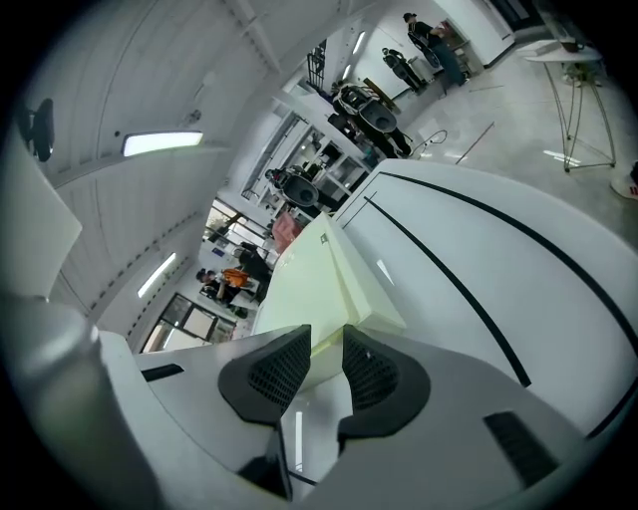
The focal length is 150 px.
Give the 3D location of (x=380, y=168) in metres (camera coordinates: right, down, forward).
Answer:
(0.141, -0.227, 0.357)

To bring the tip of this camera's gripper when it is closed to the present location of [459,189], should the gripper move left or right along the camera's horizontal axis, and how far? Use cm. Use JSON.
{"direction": "right", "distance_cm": 17.5}

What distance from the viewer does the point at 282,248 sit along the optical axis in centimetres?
294.1

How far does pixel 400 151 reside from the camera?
5.903 feet

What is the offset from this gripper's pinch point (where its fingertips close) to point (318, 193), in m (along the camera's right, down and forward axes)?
(-0.097, -0.782, 1.635)

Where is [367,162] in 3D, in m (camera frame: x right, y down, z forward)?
(0.775, -1.764, 2.597)

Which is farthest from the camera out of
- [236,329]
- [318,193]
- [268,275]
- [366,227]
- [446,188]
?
[236,329]

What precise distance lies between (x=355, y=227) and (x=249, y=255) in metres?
2.068

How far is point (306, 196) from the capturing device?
1.728 metres

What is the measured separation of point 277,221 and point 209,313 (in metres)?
3.543

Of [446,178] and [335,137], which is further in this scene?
[335,137]

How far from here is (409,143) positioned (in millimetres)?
1868

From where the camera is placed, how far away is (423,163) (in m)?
0.228

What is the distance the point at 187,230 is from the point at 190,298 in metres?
1.987

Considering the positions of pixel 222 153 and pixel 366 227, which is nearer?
pixel 366 227

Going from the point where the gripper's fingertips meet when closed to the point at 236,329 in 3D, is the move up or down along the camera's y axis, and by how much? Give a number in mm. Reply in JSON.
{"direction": "down", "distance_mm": 2035}

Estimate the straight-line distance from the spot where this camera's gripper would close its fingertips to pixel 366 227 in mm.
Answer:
215

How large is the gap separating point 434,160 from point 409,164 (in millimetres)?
1658

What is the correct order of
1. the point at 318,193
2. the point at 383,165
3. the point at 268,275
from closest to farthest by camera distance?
1. the point at 383,165
2. the point at 318,193
3. the point at 268,275

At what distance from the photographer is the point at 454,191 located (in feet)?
0.500

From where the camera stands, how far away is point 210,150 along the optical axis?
1932 mm

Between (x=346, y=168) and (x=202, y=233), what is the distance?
13.721 ft

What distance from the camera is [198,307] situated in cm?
350.6

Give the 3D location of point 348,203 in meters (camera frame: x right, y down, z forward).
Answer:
(0.058, -0.138, 0.399)

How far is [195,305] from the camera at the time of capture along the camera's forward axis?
3464 millimetres

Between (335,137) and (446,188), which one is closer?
(446,188)

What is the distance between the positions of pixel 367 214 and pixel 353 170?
3.300 metres
